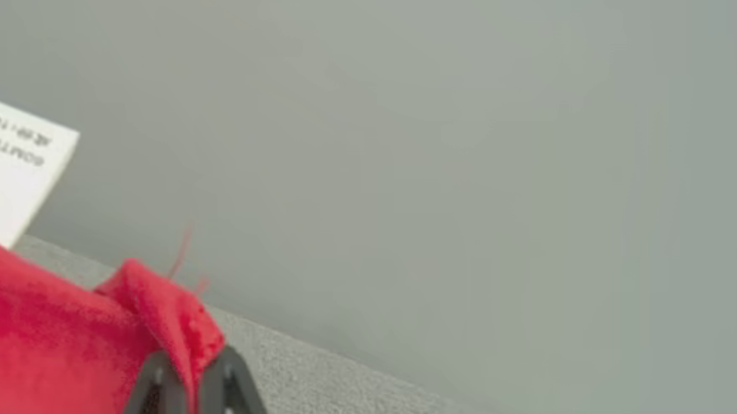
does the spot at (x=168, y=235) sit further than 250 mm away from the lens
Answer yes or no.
Yes.
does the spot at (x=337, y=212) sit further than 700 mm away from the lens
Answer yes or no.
No.
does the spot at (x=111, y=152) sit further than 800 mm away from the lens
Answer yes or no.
No.
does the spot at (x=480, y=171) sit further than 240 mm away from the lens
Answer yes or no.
Yes.
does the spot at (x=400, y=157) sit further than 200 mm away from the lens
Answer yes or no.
Yes.
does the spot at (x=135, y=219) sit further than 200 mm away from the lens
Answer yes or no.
Yes.
